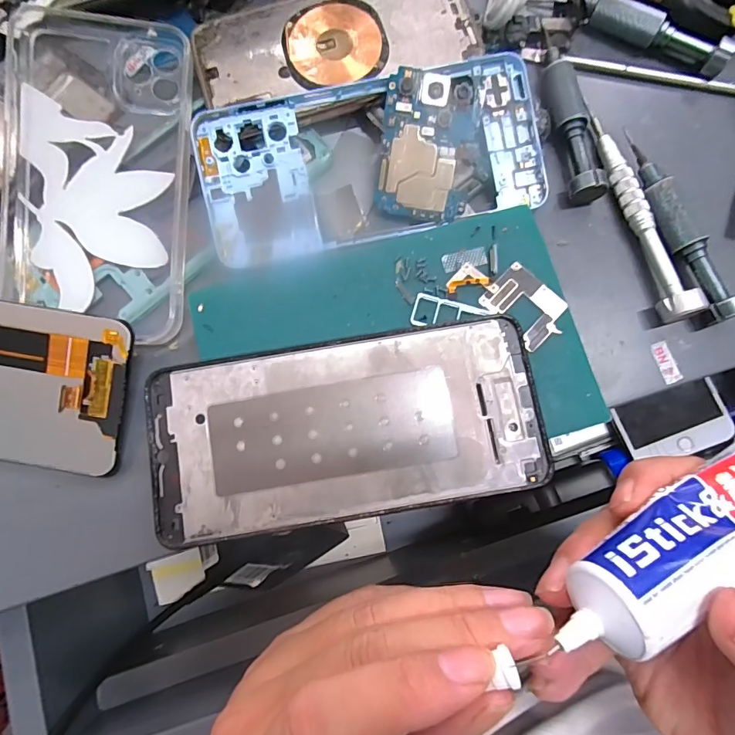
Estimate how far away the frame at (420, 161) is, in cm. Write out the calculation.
Edge pixels: (200, 191), (536, 121)
Real span ≈ 16.7 cm
Span in pixels = sqrt((536 - 200)^2 + (191 - 121)^2) = 343 px
Focal length ≈ 440 px
Distance from the camera = focal length * real span / span in pixels = 440 * 16.7 / 343 = 21.4 cm
